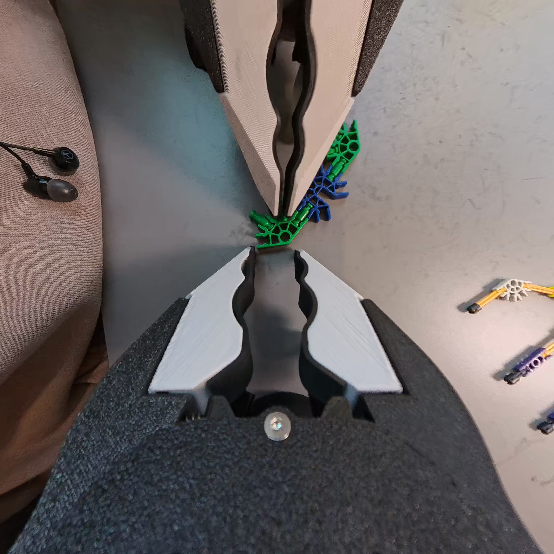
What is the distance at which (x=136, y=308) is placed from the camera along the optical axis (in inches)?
6.00

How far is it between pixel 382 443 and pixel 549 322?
0.186 metres

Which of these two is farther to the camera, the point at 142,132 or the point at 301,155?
the point at 142,132

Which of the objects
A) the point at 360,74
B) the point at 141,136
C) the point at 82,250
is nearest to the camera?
the point at 360,74

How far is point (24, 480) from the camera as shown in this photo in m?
0.139

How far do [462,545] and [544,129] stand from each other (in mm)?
246

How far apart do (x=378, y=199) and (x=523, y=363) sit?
0.138 meters

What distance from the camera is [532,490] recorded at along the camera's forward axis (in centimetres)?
14.4

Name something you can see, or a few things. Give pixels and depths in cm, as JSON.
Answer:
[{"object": "blue snowflake connector", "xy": [325, 190], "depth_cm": 15.4}, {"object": "green connector", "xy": [280, 233], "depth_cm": 14.9}]

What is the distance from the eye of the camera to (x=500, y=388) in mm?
149

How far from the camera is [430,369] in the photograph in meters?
0.068

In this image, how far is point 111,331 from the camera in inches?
5.95

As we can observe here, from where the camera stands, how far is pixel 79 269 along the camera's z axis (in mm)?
135

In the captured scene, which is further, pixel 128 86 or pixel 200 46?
pixel 128 86

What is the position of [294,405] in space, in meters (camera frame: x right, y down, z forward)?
(0.010, 0.078, 0.142)

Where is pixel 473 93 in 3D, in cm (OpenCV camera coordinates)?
(13.7, -12.8, 16.3)

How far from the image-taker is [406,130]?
0.528ft

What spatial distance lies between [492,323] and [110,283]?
0.252 metres
